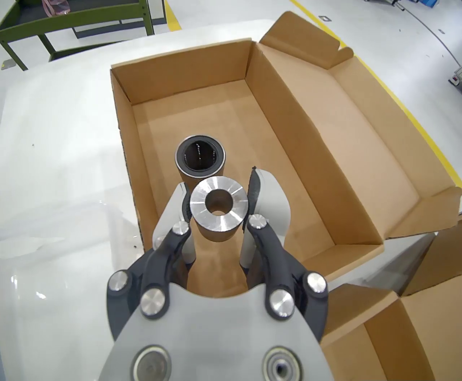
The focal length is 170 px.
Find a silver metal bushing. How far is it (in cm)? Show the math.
Pixel: (218, 222)
Endpoints: (194, 220), (245, 194)
Span in the image = sqrt((245 - 194)^2 + (220 - 194)^2) = 57 px
Real span ≈ 3.6 cm
Distance = focal length * real span / span in the image = 170 * 3.6 / 57 = 10.7 cm
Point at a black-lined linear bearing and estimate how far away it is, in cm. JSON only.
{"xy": [199, 158], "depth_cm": 19.2}
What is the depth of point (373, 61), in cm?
124.2
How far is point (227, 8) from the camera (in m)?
1.397
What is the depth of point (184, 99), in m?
0.281
